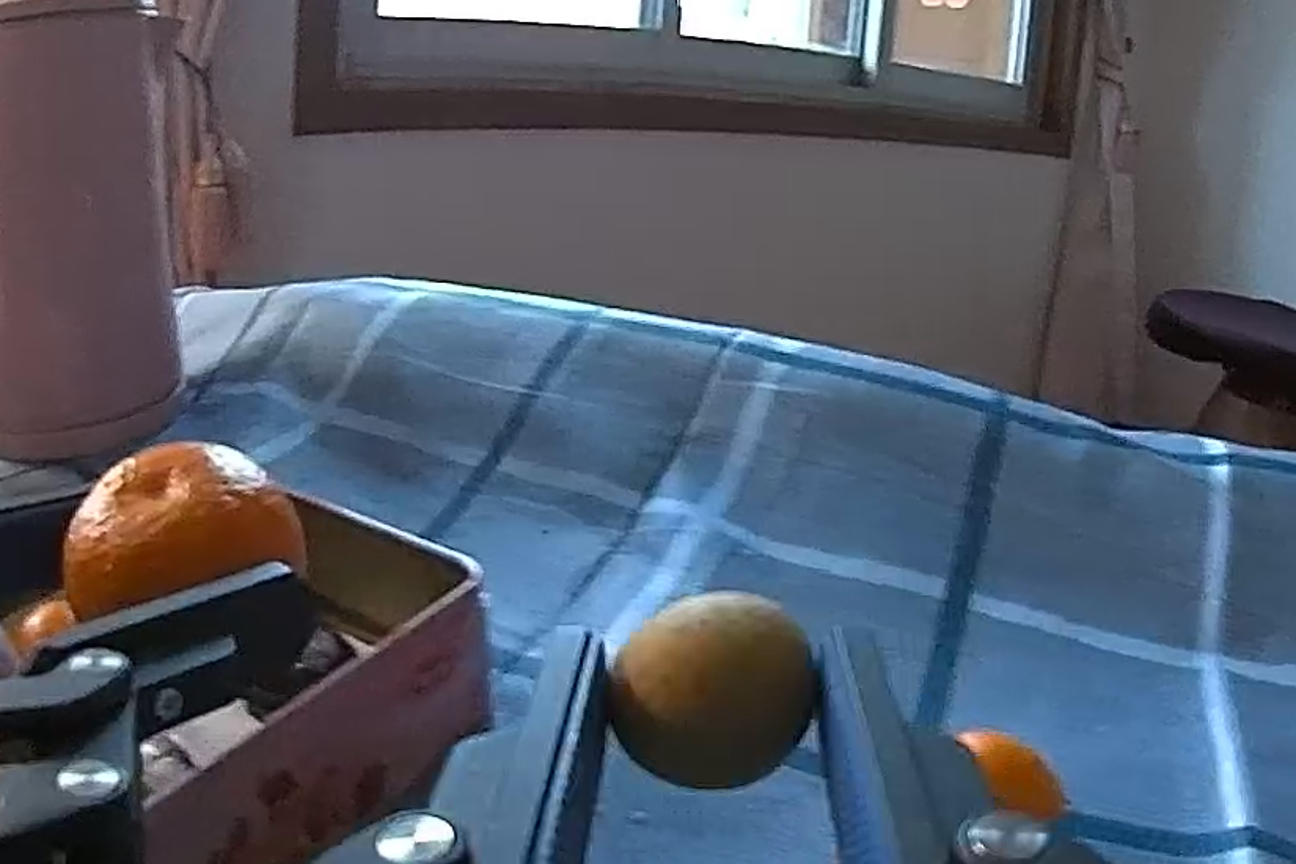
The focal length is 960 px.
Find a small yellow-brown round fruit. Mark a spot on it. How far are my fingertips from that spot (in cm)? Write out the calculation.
Where the fingertips would meet: at (709, 677), depth ≈ 12.9 cm
Small yellow-brown round fruit: at (717, 680), depth ≈ 11.1 cm
Forward = object depth - fingertip depth = 11.1 - 12.9 = -1.8 cm
Right of the fingertips ≈ 0.1 cm
Down from the fingertips ≈ -0.5 cm
Total distance = √(forward² + right² + down²) = √((-1.8)² + 0.1² + (-0.5)²) = 1.9 cm
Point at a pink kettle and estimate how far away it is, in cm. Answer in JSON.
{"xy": [44, 311], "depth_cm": 39.2}
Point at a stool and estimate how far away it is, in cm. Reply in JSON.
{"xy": [1293, 368], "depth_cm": 173.0}
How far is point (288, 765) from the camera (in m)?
0.201
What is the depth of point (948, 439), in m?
0.406
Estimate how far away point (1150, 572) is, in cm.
35.4
